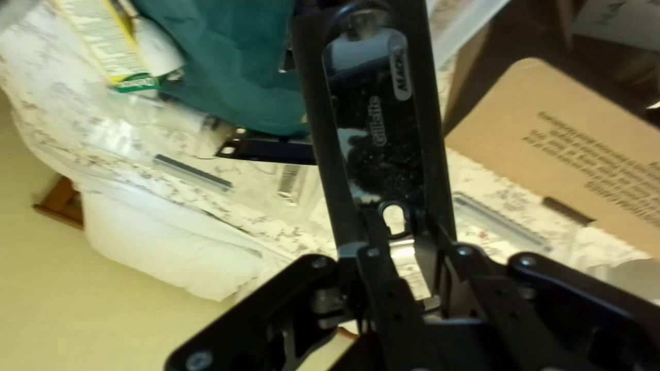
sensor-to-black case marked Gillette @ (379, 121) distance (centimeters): 16
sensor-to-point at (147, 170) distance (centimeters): 121
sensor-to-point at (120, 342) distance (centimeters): 142
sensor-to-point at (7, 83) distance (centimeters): 99
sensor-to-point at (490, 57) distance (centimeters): 28
